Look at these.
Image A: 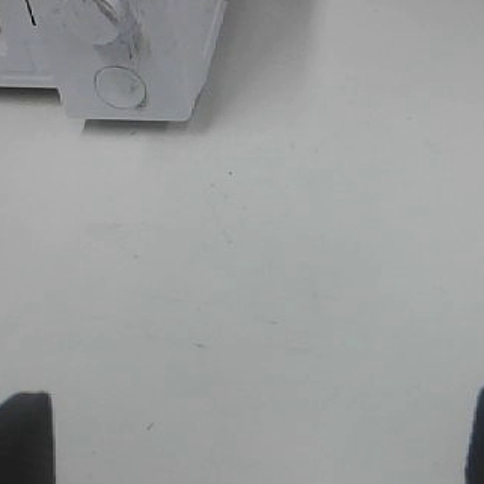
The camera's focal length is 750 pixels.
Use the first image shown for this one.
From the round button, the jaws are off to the right as seen in the photo.
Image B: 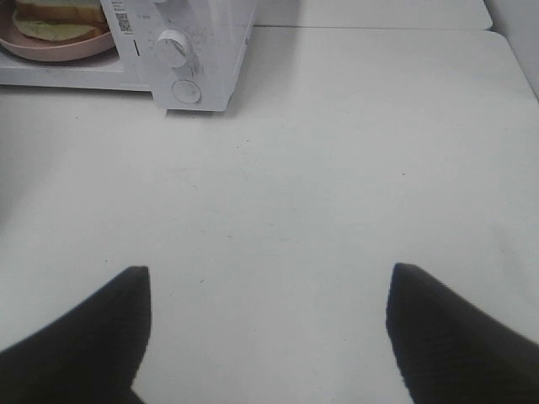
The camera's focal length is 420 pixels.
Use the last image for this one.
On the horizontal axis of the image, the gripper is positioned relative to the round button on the right.
